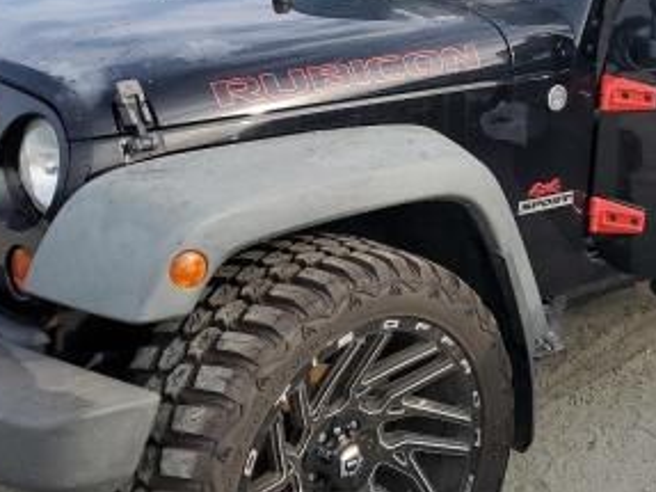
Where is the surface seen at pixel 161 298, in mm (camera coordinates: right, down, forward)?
(-293, 92, 2098)

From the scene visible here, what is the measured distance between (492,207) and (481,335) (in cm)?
29

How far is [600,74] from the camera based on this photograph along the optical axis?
2.96m

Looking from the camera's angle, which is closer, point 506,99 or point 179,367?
point 179,367

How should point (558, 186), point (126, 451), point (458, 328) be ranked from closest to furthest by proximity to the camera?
point (126, 451) → point (458, 328) → point (558, 186)

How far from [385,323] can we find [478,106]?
67cm

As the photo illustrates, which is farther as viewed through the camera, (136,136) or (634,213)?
(634,213)

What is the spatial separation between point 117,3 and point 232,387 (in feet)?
4.03

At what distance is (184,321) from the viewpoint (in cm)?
233

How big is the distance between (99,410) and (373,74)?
1.00 m

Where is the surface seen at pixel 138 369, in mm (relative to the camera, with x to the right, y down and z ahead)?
(-372, 243, 2349)

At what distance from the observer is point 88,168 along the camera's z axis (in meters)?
2.31

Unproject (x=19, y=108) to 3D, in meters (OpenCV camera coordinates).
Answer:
(-0.63, -0.28, 2.46)

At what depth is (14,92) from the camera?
98.0 inches

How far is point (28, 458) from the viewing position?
2.11m

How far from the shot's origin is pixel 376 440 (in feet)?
8.35

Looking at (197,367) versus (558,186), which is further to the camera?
(558,186)

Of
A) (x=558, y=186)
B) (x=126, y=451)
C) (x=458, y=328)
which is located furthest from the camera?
(x=558, y=186)

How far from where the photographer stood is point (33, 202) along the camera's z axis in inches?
96.4

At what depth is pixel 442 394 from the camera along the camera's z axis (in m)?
2.61

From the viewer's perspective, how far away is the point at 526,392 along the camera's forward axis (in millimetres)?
2774

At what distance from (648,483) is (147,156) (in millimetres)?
1776

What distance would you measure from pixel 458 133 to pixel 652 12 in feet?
2.02
